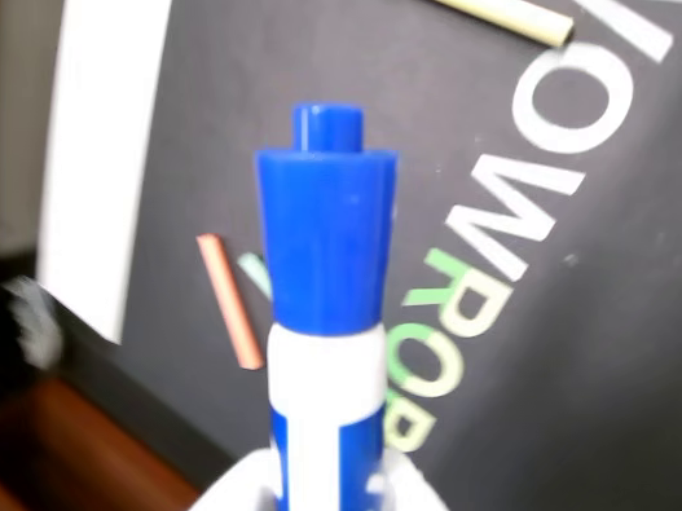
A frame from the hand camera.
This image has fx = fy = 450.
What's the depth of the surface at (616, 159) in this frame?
About 16.7 centimetres.
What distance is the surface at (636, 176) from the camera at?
About 16.5 centimetres.
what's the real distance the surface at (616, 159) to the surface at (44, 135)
About 32.8 centimetres.
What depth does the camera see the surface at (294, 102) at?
About 21.8 centimetres.
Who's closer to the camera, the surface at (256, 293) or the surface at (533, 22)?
The surface at (533, 22).
